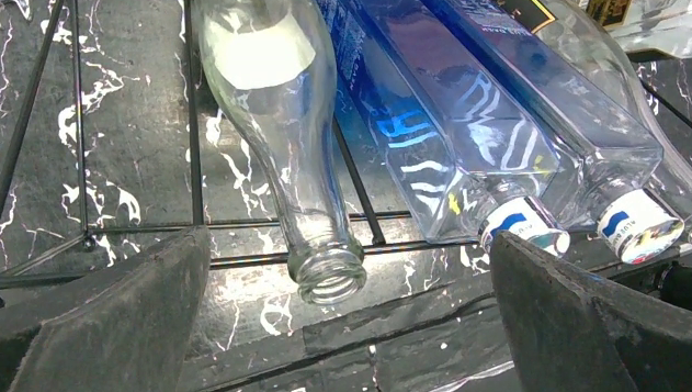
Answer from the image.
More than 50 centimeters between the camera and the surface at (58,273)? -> No.
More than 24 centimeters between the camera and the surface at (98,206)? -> Yes.
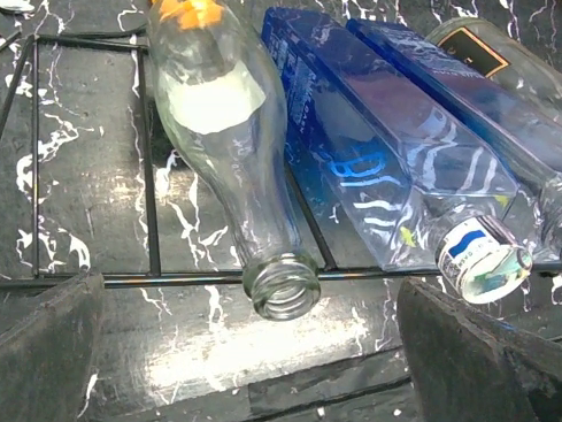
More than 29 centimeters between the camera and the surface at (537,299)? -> Yes.
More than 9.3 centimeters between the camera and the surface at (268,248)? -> Yes.
